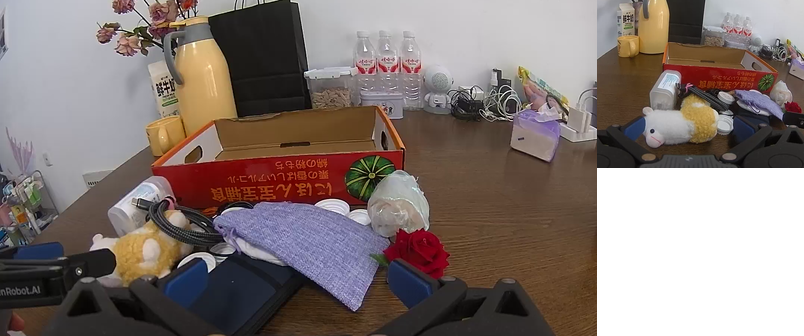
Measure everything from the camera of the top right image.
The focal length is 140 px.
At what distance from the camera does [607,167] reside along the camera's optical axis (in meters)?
0.04

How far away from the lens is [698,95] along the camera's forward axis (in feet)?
0.76

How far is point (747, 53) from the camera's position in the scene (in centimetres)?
54.2

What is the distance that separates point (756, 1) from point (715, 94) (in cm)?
76.6

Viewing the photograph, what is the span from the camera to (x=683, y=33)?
2.226 ft

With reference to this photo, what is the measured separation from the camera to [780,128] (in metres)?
0.27

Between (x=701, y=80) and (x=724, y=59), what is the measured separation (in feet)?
0.89

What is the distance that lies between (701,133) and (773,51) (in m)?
0.86

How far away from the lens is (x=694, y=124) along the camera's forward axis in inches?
7.27

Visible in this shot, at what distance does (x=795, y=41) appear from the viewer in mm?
882

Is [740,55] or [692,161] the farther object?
[740,55]

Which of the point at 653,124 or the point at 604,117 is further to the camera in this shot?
the point at 604,117

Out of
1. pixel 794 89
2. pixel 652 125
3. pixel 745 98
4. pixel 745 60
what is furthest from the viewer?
pixel 745 60

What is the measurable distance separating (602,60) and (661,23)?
0.29m

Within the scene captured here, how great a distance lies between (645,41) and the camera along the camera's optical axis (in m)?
0.53

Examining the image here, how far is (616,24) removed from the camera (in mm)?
688

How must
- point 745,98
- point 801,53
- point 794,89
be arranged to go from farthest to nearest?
1. point 801,53
2. point 794,89
3. point 745,98

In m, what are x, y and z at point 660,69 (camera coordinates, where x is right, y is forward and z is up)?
(-0.131, 0.445, 0.050)

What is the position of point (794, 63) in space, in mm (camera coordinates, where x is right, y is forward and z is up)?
(488, 589, 103)

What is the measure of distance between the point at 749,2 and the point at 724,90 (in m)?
0.69

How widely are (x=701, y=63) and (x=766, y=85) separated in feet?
0.87

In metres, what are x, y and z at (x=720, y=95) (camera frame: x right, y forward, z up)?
(0.043, 0.296, -0.025)

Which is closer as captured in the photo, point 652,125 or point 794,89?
point 652,125
